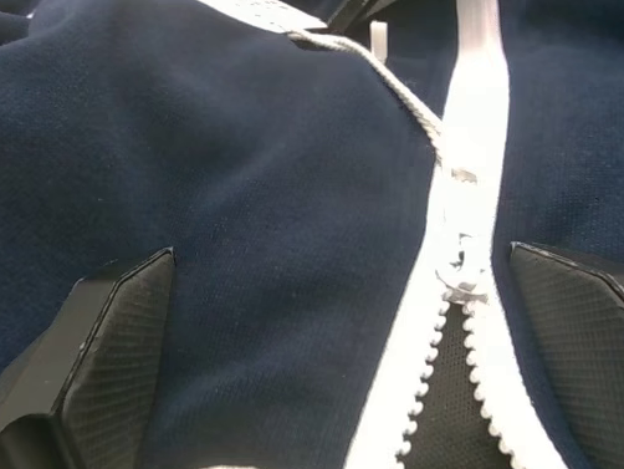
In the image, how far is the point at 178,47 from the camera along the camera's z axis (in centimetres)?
11.8

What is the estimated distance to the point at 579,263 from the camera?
0.084m

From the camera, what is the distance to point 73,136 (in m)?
0.093

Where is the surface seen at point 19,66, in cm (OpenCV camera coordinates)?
(-5.7, -3.3, 9.1)

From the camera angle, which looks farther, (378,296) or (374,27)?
(374,27)

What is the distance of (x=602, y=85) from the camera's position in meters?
0.126

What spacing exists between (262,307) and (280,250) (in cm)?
1.2

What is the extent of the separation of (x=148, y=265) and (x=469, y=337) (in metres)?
0.062

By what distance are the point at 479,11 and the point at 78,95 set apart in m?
0.128

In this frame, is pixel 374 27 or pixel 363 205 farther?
pixel 374 27

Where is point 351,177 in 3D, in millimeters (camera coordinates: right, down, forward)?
(9, -13, 113)

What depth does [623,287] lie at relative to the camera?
0.249ft

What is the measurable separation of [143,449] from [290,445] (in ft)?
0.085

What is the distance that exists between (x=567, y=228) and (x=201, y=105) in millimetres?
85

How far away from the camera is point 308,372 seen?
0.091m

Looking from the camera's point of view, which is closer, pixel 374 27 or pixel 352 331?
pixel 352 331

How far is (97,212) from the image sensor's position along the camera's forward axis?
0.312 ft

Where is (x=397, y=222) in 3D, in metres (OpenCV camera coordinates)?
(0.019, -0.003, 0.109)

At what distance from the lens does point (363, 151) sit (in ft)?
0.387

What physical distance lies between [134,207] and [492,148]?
86mm

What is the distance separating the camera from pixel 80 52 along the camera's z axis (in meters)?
0.098
